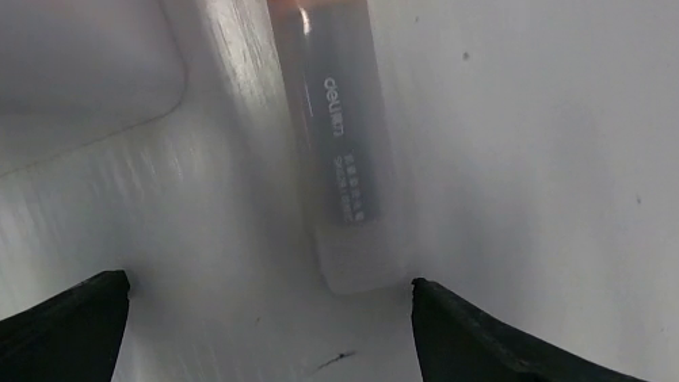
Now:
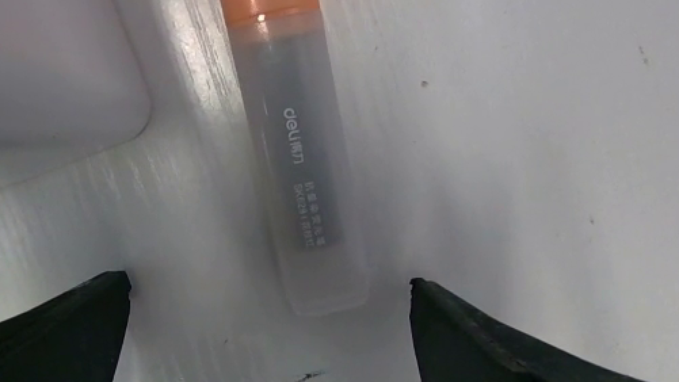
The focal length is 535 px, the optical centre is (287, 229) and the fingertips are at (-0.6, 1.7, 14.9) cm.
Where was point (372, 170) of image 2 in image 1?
[412, 143]
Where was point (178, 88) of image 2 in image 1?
[213, 60]
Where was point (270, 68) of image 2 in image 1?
[309, 37]
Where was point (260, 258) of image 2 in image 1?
[297, 234]
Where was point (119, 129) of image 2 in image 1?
[149, 102]
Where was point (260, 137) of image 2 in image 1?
[299, 107]
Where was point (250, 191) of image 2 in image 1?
[286, 165]
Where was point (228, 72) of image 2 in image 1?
[264, 43]
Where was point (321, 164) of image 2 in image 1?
[362, 137]
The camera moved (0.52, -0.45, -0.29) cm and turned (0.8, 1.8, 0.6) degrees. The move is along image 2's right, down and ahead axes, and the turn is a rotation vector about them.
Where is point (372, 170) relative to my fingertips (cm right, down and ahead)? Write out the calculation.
Match in image 1: (412, 143)
Lens distortion: small, but the parallax is too slight for a reliable depth
Depth ≈ 15.0 cm
Right of the camera = (x − centre x) × depth ÷ focal length = (372 − 287) × 15.0 ÷ 535 = 2.4 cm
Down from the camera = (y − centre y) × depth ÷ focal length = (170 − 229) × 15.0 ÷ 535 = -1.7 cm
Offset = (right, down, depth) − fingertips = (2.4, -1.7, 15.0) − (-0.6, 1.7, 14.9) = (3.0, -3.4, 0.1) cm
Between the fingers? no
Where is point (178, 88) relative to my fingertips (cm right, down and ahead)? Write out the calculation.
Match in image 1: (213, 60)
Lens distortion: small
Without the rotation = (213, 60) rotated by (-0.8, -1.8, -0.6) degrees = (194, 68)
Shift in y = 68 − 88 = -20 px
Pixels from centre = 68 − 229 = -161 px
Depth = (focal length × move down − pixels from centre × move ahead) ÷ shift = (535 × (-0.45) − (-161) × (-0.29)) ÷ (-20) = (-240.75 − 46.69) ÷ (-20) = -287.44 ÷ (-20) = 14.4 cm
Right of the camera = (x − centre x) × depth ÷ focal length = (178 − 287) × 14.4 ÷ 535 = -2.9 cm
Down from the camera = (y − centre y) × depth ÷ focal length = (88 − 229) × 14.4 ÷ 535 = -3.8 cm
Offset = (right, down, depth) − fingertips = (-2.9, -3.8, 14.4) − (-0.6, 1.7, 14.9) = (-2.3, -5.5, -0.5) cm
Between the fingers? no
